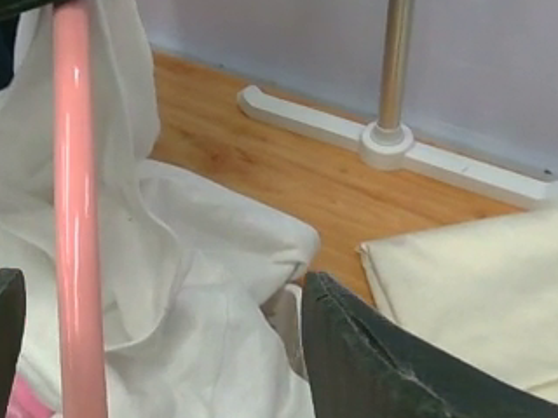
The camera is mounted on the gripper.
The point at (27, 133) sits 26.8 cm from the camera.
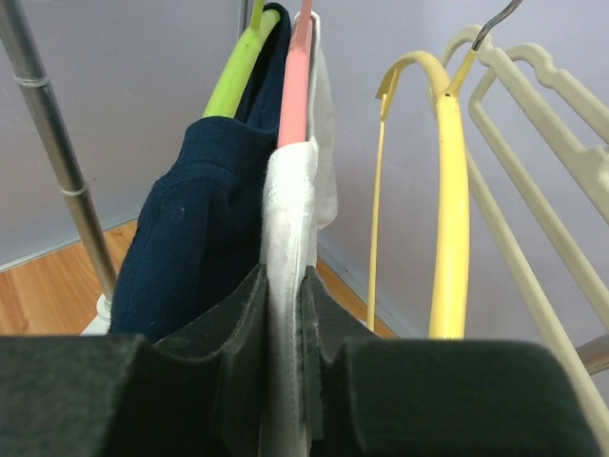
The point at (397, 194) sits 55.0 cm from the camera.
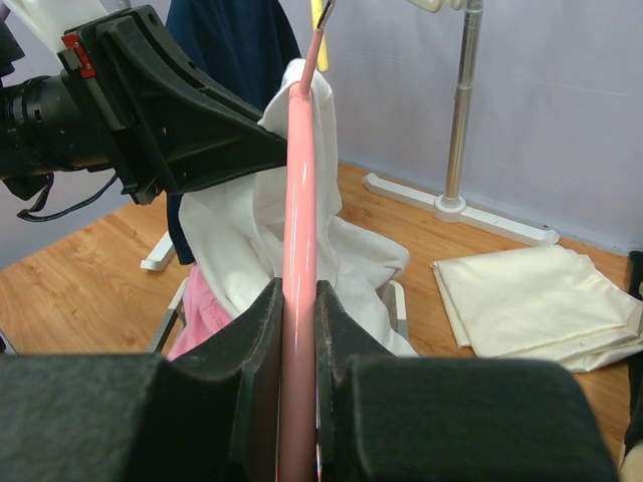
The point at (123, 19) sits 19.8 cm from the camera.
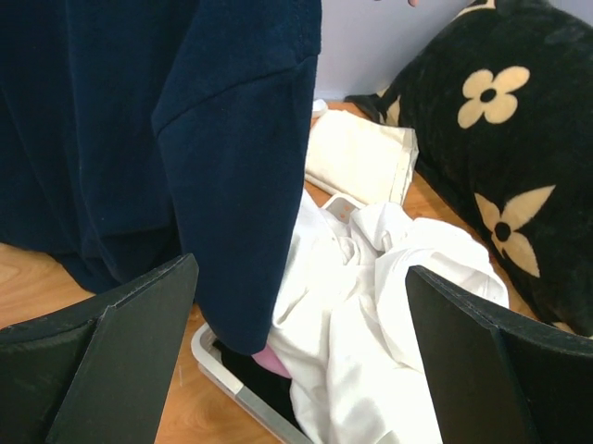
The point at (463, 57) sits 62.7 cm from the camera.
